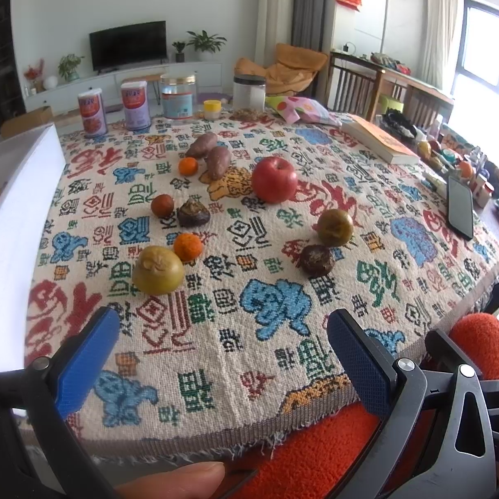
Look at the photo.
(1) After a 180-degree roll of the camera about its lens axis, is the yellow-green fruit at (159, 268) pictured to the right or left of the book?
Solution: right
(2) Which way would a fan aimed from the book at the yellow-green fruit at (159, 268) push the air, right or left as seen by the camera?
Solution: left
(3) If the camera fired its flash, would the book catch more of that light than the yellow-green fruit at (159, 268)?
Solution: no
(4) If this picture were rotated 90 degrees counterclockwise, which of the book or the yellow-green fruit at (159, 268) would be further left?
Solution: the book
